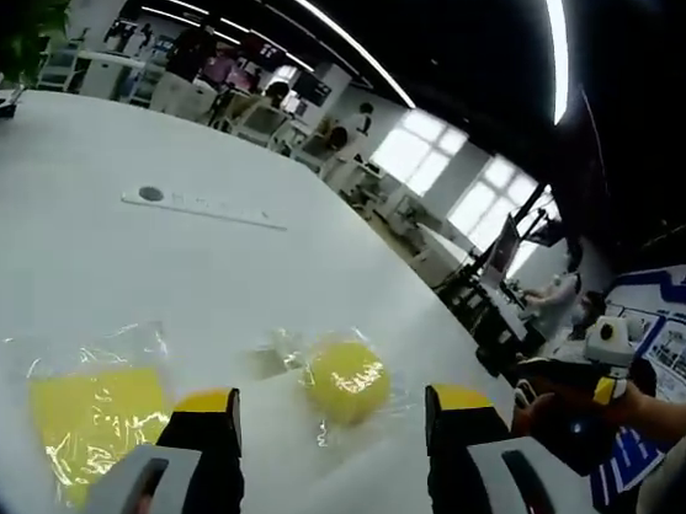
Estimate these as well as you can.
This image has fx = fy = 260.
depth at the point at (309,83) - 296.2 cm.
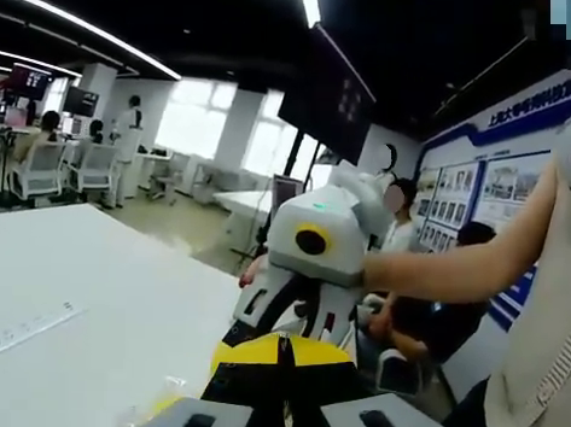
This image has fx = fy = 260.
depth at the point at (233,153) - 494.0 cm.
